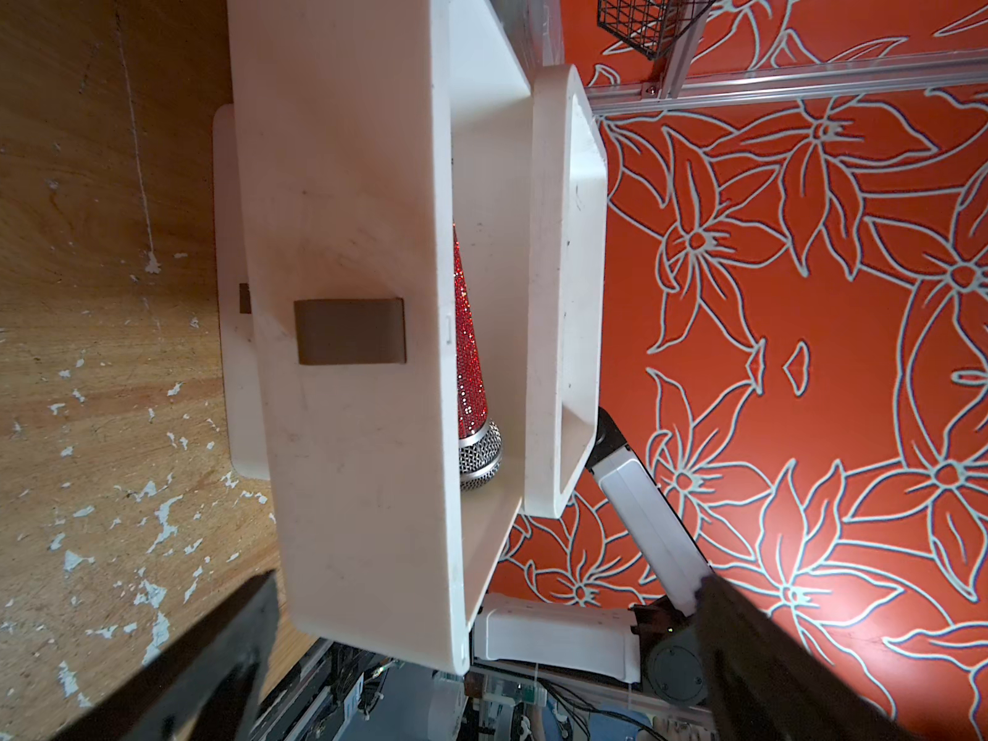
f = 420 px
> tcp to the microphone along the approach axis, how far
Use inches. Tell me briefly.
5.6 in forward.
